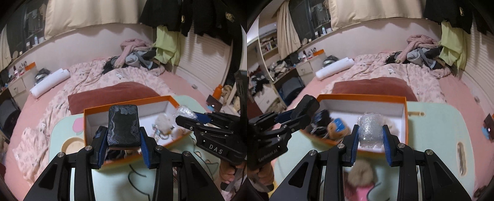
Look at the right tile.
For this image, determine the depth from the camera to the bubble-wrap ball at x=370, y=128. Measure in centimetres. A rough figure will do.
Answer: 10 cm
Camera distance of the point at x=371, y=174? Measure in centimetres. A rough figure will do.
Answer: 13 cm
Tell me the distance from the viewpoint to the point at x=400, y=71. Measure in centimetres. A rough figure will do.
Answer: 62 cm
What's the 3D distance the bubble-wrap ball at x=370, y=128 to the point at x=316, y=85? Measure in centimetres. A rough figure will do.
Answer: 104 cm
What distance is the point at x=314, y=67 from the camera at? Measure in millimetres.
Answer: 1329 mm
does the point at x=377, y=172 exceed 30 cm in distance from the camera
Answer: no
